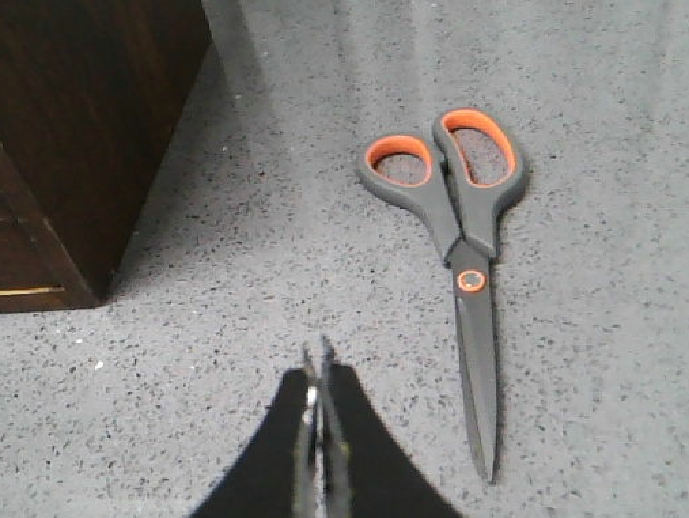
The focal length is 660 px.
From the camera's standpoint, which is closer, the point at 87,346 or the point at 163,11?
the point at 87,346

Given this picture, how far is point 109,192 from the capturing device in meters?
0.31

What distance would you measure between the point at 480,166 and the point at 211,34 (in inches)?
9.48

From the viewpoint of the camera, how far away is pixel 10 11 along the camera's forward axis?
24.0 centimetres

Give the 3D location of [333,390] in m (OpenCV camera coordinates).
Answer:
(-0.002, 0.020, 0.102)

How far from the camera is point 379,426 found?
0.303 ft

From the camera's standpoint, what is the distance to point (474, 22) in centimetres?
43.9

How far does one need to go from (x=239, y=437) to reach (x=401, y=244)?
0.11 meters

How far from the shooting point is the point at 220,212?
34.2 cm

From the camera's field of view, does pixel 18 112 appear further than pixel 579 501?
Yes

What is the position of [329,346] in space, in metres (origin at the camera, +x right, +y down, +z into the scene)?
(-0.006, 0.035, 0.273)

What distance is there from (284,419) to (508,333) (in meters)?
0.19

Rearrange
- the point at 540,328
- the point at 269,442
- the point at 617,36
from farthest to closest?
the point at 617,36
the point at 540,328
the point at 269,442

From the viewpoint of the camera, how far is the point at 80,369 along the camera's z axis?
28.3 centimetres

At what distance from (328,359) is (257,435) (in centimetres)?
17.8

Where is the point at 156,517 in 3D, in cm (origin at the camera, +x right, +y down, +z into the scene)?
(-6.5, 9.0, 23.4)

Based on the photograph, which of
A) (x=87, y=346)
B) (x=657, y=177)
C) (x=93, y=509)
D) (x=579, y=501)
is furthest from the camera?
(x=657, y=177)

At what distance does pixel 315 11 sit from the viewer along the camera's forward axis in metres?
0.49

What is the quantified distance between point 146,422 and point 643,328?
0.636 feet

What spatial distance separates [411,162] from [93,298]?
17.1 centimetres

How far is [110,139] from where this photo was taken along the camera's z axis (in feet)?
1.03

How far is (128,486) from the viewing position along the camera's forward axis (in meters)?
0.24

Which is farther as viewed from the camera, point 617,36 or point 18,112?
point 617,36
